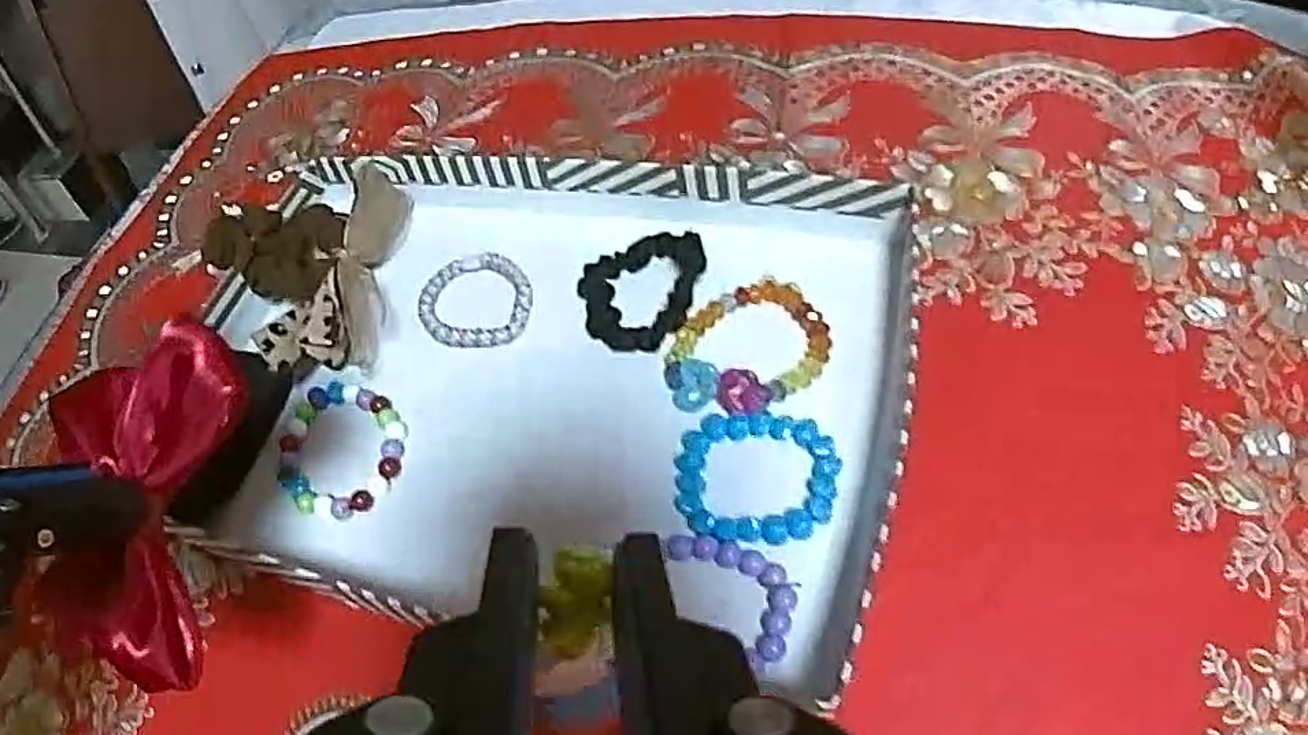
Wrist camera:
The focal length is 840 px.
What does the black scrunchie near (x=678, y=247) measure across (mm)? 51 millimeters
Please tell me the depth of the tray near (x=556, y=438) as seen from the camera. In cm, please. 34.8 centimeters
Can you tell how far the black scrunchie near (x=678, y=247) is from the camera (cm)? 38.8 centimeters
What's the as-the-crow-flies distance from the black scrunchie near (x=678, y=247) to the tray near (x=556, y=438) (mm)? 110 millimeters
